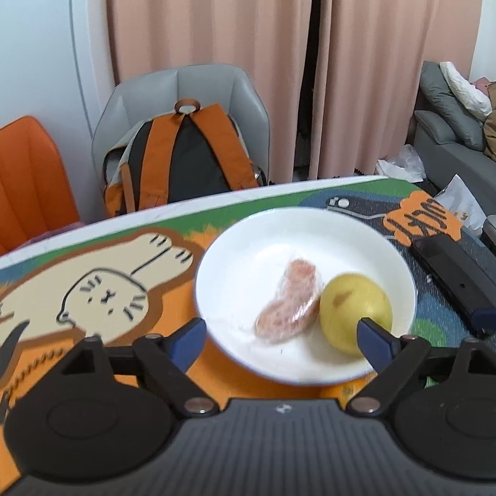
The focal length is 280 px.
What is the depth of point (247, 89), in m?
0.64
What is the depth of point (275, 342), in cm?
24.1
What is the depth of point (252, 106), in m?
0.64
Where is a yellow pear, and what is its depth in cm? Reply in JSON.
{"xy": [353, 301], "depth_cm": 20.5}
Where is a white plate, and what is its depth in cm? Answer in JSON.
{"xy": [225, 244], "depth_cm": 28.9}
